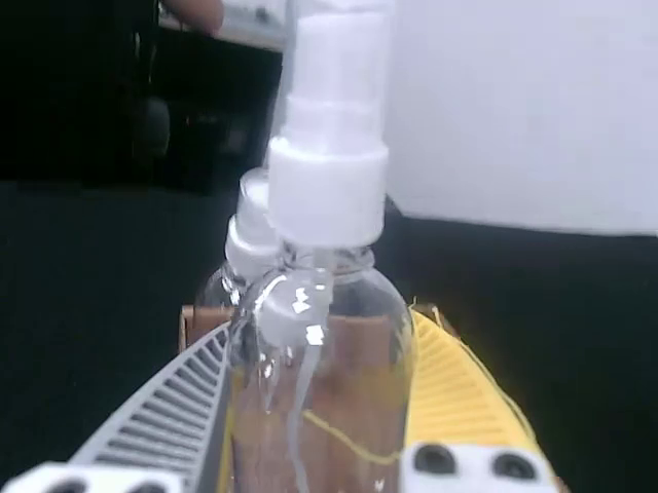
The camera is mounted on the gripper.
The distance between the lens and the surface at <98, 342> is 27.4cm.
The camera is separated from the surface at <479, 50> by 102.0cm.
Of the surface at <209, 255> and the surface at <450, 451>, nearest the camera position is the surface at <450, 451>.
In this image, the depth of the surface at <485, 38> is roughly 100.5cm.
The z-distance from the camera to the surface at <73, 338> is 27.2cm.
The distance between the lens and the surface at <122, 203> is 40.0cm.
The direct distance between the surface at <122, 203> and the surface at <450, 451> works out to 38.0cm.
